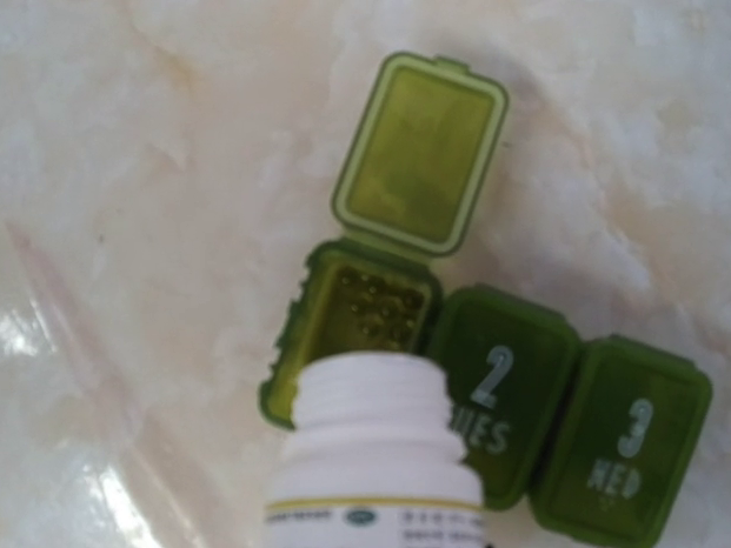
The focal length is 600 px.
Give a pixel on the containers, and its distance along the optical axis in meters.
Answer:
(510, 402), 0.114 meters

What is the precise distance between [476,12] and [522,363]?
0.296 feet

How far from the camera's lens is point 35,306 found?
0.149m

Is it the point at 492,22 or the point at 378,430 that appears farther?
the point at 492,22

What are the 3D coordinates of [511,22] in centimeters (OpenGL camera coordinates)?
(3.7, 6.4, -14.4)

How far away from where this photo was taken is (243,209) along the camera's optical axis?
0.146m

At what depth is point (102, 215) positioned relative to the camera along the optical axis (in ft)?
0.489

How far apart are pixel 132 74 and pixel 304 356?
92 mm

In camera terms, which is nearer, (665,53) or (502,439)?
(502,439)

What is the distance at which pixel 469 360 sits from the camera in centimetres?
11.5

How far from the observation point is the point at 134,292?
0.482 feet

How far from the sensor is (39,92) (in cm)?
15.3

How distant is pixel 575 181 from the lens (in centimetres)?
14.0

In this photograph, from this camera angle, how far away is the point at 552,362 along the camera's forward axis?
0.114 m

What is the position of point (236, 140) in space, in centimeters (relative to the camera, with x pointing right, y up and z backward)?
(-3.3, 3.4, -14.8)

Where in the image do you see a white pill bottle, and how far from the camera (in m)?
(369, 450), 0.080 m

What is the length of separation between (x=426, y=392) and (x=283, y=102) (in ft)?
0.294

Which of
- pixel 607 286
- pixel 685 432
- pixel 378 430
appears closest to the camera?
pixel 378 430
